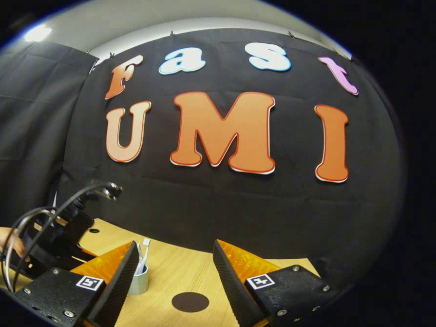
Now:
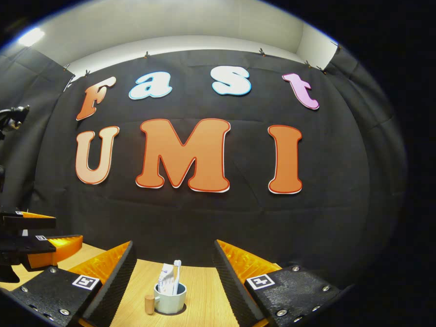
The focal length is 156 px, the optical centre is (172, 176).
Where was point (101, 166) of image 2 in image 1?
[133, 143]
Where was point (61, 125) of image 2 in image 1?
[89, 105]
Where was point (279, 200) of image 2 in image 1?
[325, 188]
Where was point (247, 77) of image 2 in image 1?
[284, 55]
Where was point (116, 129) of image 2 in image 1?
[148, 104]
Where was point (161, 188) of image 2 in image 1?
[198, 166]
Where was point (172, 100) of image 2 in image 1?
[207, 73]
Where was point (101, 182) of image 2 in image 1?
[133, 159]
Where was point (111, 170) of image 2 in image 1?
[143, 146]
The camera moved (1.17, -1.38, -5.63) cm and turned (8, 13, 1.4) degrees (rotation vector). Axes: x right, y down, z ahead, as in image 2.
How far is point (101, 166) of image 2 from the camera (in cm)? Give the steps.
Same point in image 1: (133, 143)
Lens distortion: too large to triangulate
Estimated depth: about 67.3 cm
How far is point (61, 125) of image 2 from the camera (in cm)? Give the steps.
Same point in image 1: (89, 105)
Lens distortion: too large to triangulate
Estimated depth: about 77.1 cm
